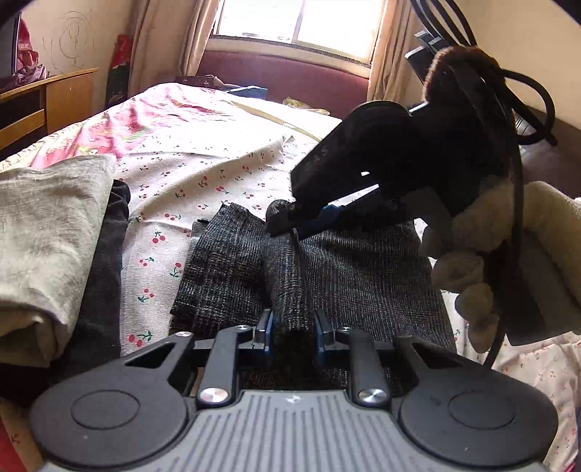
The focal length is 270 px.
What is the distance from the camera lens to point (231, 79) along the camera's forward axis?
175.3cm

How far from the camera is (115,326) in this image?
14.9 cm

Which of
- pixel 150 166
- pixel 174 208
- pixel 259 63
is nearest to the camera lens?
pixel 174 208

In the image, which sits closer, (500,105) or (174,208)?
(500,105)

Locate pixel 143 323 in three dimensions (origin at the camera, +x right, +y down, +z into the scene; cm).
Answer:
(-10.9, 5.3, 17.3)

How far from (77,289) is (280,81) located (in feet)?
7.162

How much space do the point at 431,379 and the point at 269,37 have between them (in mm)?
2603

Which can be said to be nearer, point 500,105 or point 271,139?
point 500,105

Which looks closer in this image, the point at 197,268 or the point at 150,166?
the point at 197,268

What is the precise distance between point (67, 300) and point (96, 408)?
0.098 m

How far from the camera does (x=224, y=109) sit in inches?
29.93

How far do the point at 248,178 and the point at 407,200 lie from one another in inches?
11.41

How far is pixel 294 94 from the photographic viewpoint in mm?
1880

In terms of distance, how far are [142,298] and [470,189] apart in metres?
0.232

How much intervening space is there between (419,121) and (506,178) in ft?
0.172

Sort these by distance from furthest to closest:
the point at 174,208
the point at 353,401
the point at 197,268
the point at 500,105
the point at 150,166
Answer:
the point at 150,166, the point at 174,208, the point at 197,268, the point at 500,105, the point at 353,401

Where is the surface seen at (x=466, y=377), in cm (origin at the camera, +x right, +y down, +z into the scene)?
(4.9, 3.5, 5.9)

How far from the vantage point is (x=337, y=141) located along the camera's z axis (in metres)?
0.134

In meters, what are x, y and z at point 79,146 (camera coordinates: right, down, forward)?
(-0.431, -0.213, 0.393)

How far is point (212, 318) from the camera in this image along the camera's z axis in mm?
165

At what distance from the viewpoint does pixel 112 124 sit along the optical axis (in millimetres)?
535

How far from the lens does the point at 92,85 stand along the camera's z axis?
0.860m

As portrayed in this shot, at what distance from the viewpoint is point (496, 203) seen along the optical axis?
9.7 cm
